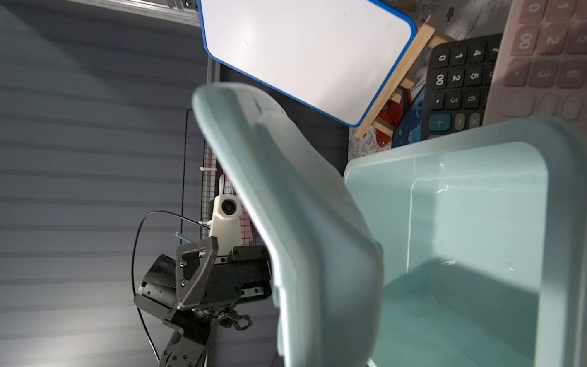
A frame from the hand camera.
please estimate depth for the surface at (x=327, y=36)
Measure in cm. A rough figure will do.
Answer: The camera is separated from the surface at (x=327, y=36) by 39 centimeters.
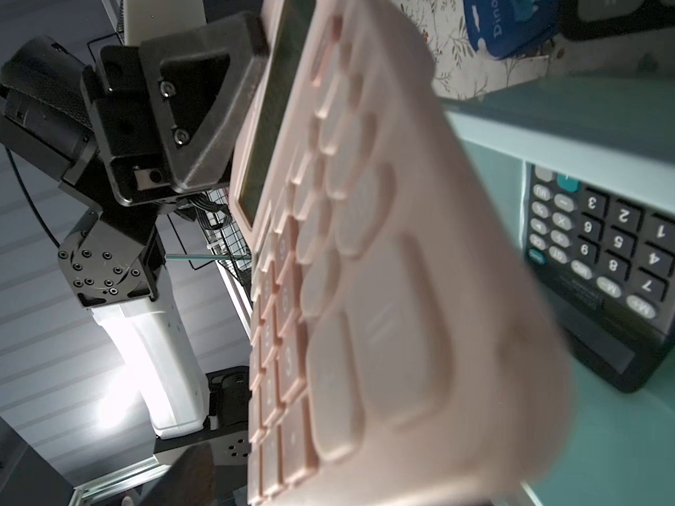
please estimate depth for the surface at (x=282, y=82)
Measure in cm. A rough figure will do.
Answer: The camera is separated from the surface at (x=282, y=82) by 12 centimeters.
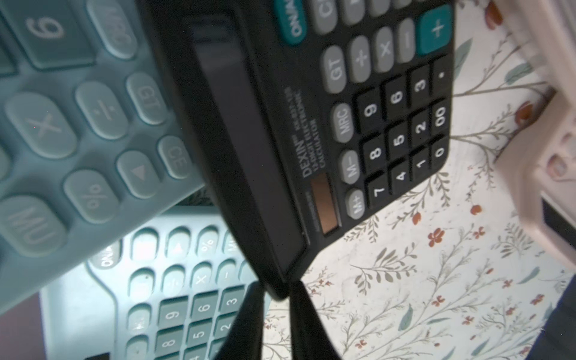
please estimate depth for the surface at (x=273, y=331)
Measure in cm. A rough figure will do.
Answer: The camera is separated from the surface at (x=273, y=331) by 18 centimeters.
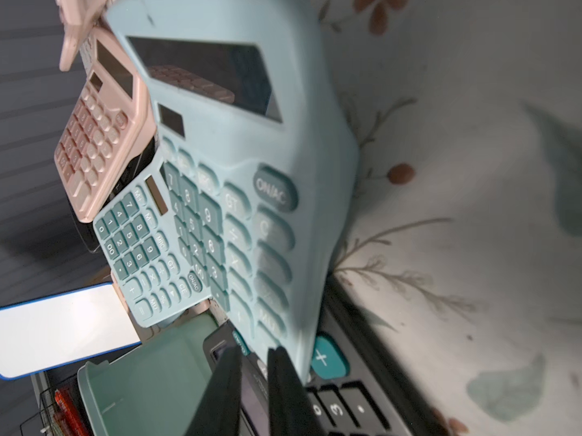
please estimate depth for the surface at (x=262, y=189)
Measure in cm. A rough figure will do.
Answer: The camera is separated from the surface at (x=262, y=189) by 9 centimeters.
